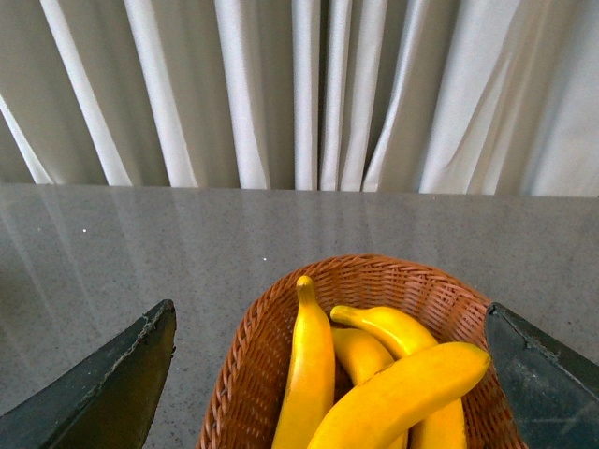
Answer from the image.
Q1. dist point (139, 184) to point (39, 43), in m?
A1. ~0.27 m

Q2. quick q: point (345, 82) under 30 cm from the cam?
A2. nope

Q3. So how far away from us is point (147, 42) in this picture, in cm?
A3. ~53 cm

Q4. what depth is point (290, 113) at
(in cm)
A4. ~61 cm

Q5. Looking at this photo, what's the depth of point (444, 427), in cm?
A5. ~25 cm

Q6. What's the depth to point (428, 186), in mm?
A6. ~629 mm

